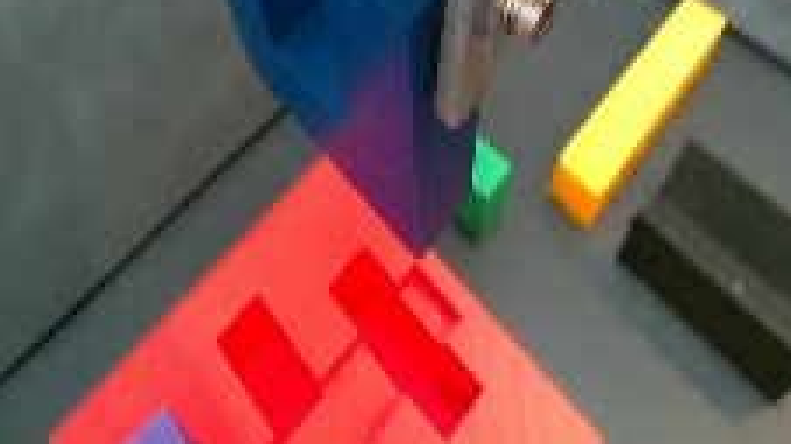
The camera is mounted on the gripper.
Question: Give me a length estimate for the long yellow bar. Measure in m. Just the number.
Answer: 0.198

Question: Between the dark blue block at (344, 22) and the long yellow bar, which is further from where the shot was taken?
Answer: long yellow bar

